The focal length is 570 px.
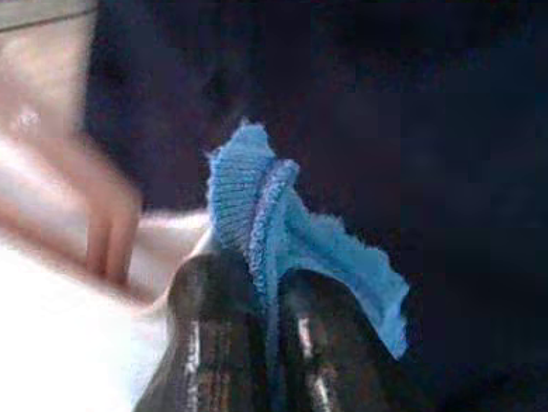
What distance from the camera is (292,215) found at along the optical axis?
0.331 ft

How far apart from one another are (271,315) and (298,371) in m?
0.02

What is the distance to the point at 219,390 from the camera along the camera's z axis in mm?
61

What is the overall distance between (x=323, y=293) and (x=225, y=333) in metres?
0.02

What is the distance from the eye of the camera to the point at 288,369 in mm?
71

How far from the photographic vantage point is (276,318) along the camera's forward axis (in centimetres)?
8.3

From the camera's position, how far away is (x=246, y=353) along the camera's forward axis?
0.218ft

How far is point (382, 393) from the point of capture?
0.204 feet

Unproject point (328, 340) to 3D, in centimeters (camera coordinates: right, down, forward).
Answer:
(0.6, 1.6, 6.8)

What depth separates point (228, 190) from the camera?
3.94 inches

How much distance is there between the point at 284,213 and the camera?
0.10 meters

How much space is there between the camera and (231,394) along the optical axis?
6.1cm

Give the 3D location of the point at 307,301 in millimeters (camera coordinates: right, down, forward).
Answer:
(4, 13, 77)

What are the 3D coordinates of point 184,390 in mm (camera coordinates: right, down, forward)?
(-10, 20, 61)
